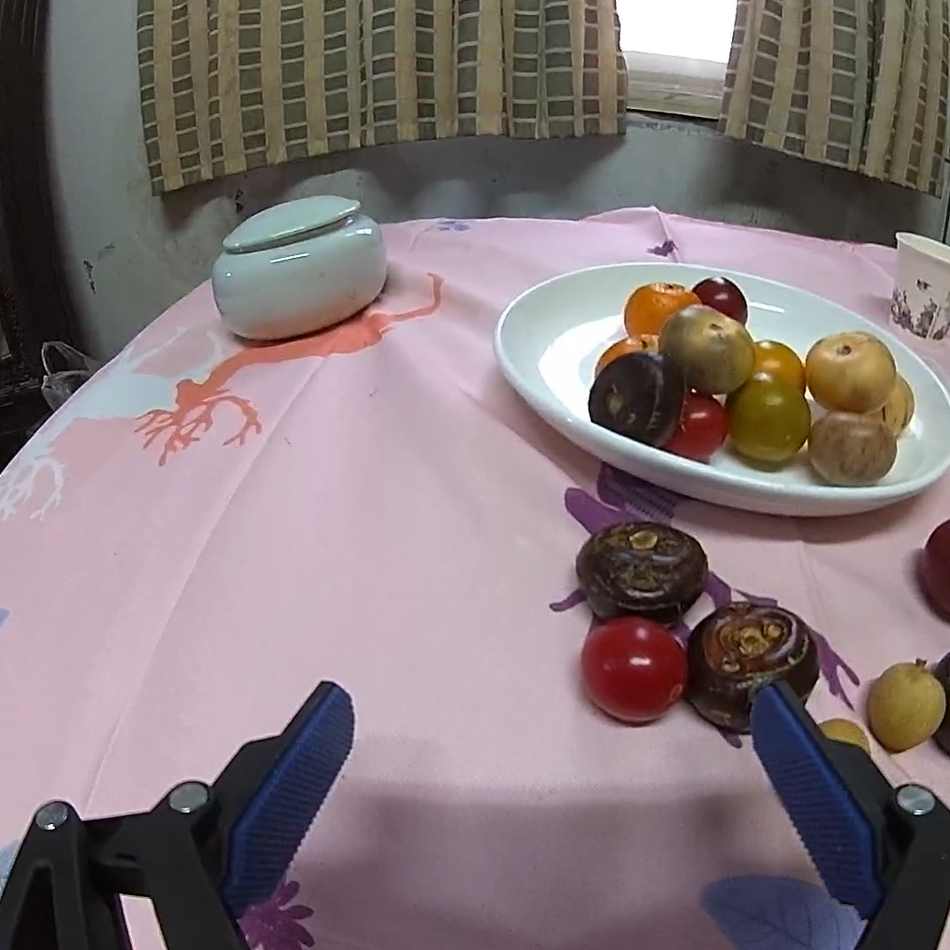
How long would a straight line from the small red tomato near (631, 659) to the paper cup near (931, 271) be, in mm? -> Straight line: 392 millimeters.
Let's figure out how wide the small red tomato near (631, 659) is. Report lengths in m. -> I'd put it at 0.029 meters.
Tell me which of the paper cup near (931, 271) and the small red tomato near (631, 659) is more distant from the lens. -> It would be the paper cup.
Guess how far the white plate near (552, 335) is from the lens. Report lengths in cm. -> About 29.9 centimeters.
